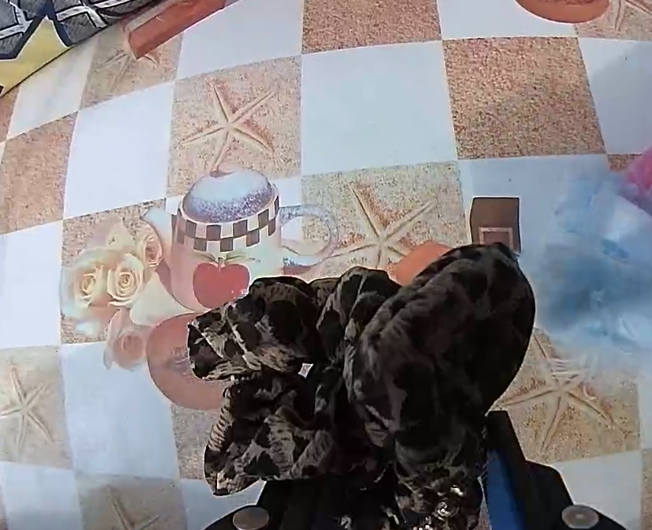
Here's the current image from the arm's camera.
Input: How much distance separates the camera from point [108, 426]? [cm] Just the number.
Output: 20.4
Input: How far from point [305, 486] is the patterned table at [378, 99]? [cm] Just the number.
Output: 16.6
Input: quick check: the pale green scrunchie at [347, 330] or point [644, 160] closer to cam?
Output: Not in frame.
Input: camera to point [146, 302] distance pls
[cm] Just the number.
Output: 20.8
